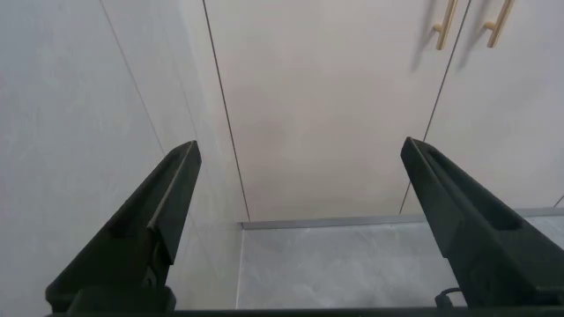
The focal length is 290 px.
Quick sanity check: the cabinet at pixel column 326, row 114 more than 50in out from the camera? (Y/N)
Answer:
N
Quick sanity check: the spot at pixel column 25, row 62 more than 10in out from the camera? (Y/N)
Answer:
N
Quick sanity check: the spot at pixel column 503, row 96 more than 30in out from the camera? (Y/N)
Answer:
N
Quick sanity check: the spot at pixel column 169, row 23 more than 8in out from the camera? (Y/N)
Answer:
Y
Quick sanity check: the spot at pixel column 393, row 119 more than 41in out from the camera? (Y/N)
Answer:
N
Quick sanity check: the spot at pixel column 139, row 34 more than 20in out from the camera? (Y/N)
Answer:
N
